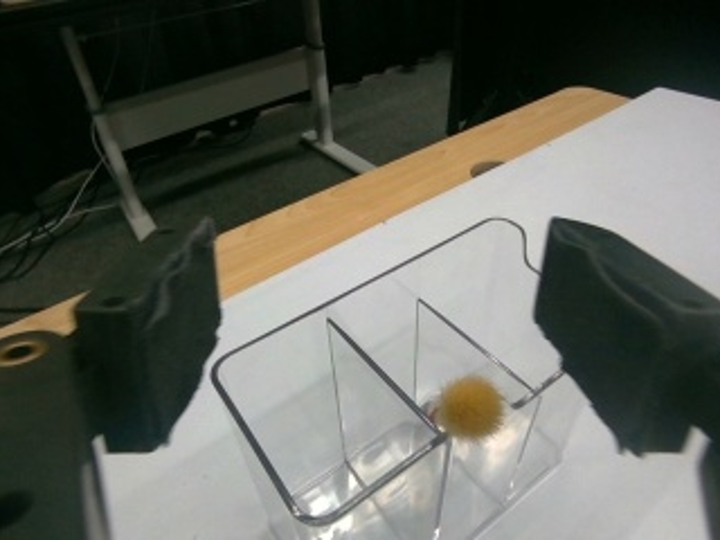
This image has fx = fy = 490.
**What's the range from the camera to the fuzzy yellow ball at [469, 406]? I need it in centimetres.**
8.9

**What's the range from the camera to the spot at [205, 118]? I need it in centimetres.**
163.1

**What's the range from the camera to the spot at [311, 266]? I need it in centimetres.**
34.3

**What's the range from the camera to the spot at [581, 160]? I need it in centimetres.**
43.8

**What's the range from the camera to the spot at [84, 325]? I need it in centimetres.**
6.9

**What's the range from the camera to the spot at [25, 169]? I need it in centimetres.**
151.1

